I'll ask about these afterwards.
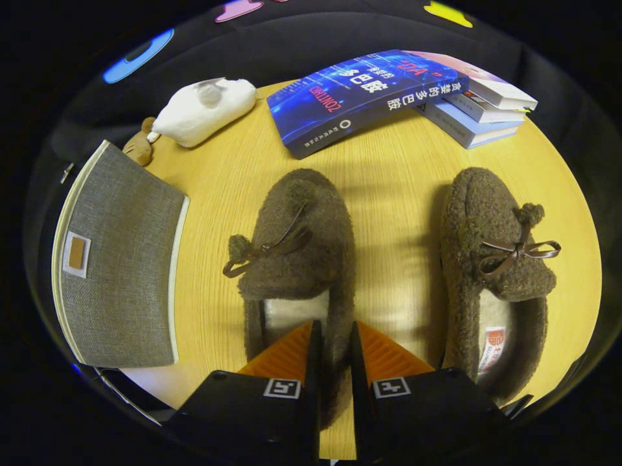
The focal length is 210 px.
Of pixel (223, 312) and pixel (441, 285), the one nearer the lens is pixel (441, 285).
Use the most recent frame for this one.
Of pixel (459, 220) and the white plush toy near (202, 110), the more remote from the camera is the white plush toy near (202, 110).
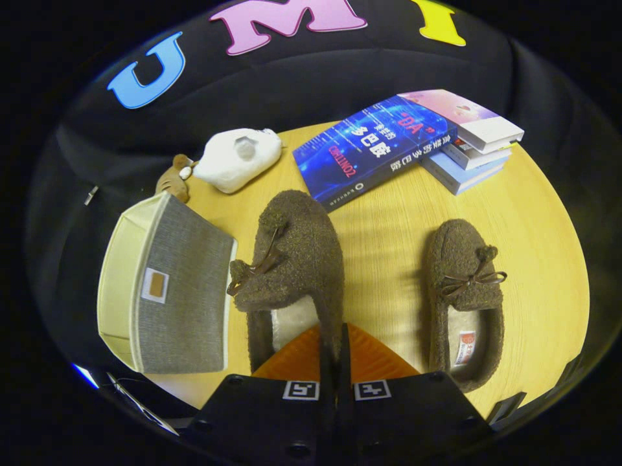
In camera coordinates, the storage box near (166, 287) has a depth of 20.5 centimetres.
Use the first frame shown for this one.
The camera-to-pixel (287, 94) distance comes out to 26.3 centimetres.
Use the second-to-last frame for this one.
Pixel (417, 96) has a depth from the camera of 18.1 centimetres.
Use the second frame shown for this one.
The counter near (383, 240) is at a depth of 29.0 centimetres.
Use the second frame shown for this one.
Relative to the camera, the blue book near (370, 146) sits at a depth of 30.7 centimetres.
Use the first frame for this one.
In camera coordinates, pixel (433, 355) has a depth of 13.7 centimetres.
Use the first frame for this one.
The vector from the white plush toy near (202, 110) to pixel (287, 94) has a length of 14.1 centimetres.
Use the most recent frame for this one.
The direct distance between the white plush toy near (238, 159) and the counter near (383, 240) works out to 31.4 centimetres.
